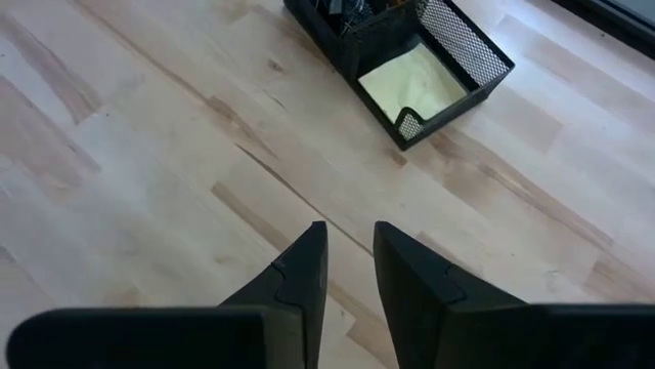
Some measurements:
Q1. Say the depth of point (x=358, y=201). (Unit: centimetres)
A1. about 27.9 centimetres

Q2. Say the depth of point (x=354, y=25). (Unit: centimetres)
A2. about 30.1 centimetres

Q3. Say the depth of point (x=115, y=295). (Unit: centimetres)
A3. about 24.3 centimetres

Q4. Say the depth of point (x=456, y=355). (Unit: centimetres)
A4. about 5.7 centimetres

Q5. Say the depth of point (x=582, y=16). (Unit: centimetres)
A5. about 36.5 centimetres

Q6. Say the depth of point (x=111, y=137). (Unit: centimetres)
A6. about 28.5 centimetres

